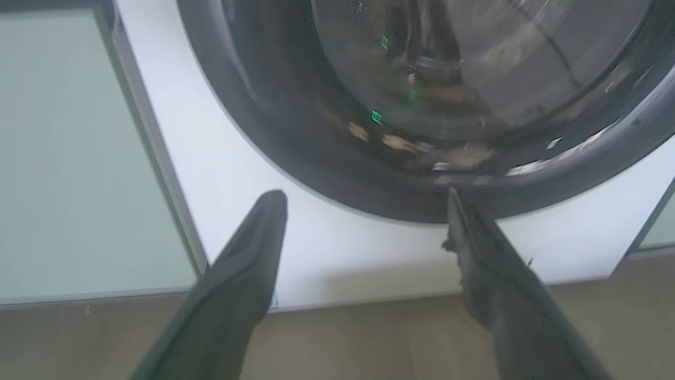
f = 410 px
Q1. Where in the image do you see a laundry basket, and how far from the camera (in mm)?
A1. not in the image

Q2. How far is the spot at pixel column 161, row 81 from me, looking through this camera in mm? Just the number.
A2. 379

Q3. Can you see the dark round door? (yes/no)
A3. yes

